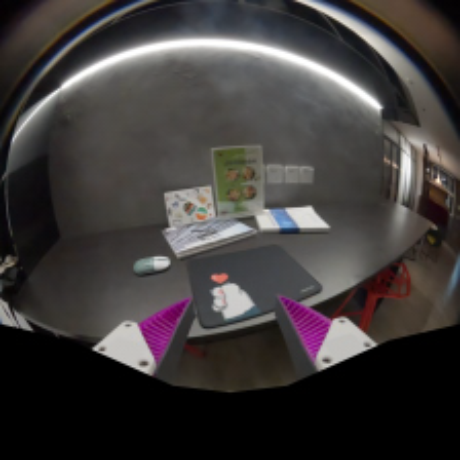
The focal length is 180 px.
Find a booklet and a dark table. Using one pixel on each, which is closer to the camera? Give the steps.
Booklet: at (212, 235), depth ≈ 64.1 cm
Dark table: at (83, 278), depth ≈ 39.4 cm
Depths: 39.4 < 64.1
Answer: dark table
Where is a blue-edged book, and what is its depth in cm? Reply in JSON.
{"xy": [294, 218], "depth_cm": 73.6}
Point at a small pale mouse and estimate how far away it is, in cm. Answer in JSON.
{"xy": [148, 263], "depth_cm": 45.3}
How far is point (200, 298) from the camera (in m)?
0.369
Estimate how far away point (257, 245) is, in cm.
59.4
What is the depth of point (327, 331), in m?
0.084
